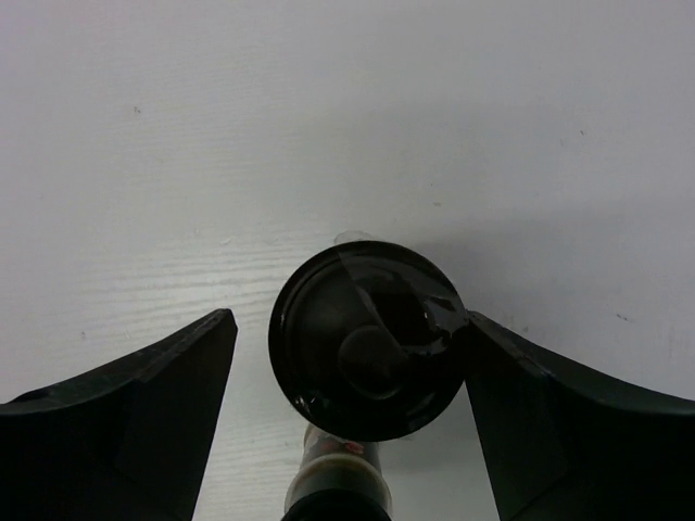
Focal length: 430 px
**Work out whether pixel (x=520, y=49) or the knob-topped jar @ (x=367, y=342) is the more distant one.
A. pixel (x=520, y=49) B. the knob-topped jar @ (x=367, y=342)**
A

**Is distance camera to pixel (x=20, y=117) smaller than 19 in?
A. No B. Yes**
B

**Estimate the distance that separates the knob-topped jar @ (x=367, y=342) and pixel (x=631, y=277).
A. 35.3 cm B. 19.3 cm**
B

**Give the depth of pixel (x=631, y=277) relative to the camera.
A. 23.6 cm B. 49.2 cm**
A

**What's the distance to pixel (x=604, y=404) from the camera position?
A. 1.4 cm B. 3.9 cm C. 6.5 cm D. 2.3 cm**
C

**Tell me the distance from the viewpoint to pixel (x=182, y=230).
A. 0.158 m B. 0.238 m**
B

